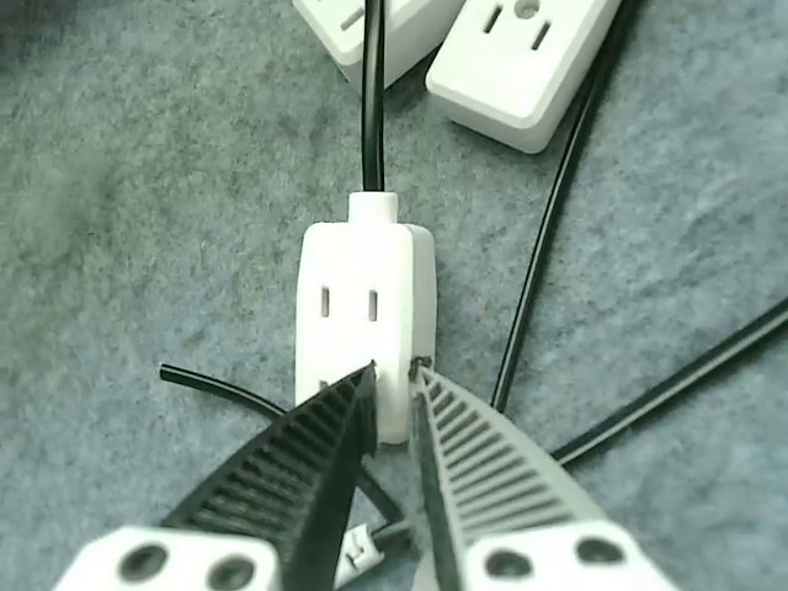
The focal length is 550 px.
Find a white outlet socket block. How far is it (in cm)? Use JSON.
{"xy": [512, 62], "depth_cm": 12.0}
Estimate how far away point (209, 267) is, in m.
0.165
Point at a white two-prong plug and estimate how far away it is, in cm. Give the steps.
Location: (367, 292)
Endpoints: (296, 315), (434, 318)
Size in the image = √((434 - 296)² + (318 - 315)²) = 138 px
Real size ≈ 3.3 cm
Depth = focal length × real size / size in the image = 550 × 3.3 / 138 = 13.2 cm
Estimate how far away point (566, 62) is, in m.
0.116
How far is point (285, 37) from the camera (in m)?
0.165
